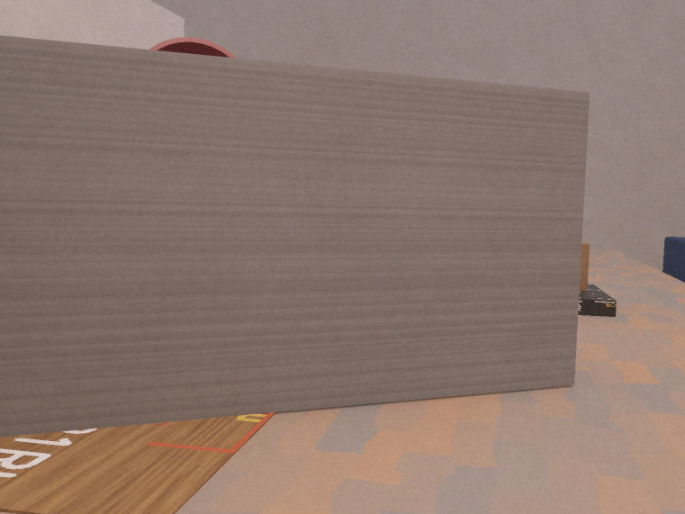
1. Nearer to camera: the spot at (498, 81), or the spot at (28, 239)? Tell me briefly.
It's the spot at (28, 239).
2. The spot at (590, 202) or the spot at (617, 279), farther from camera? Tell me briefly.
Farther: the spot at (590, 202)
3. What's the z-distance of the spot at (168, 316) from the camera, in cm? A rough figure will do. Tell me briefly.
The spot at (168, 316) sits about 35 centimeters away.
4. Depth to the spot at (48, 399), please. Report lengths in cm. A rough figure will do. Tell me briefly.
About 33 centimeters.
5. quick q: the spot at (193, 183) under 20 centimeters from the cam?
Nope.
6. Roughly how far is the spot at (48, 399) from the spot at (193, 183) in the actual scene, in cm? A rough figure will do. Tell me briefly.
Roughly 11 centimeters in a straight line.
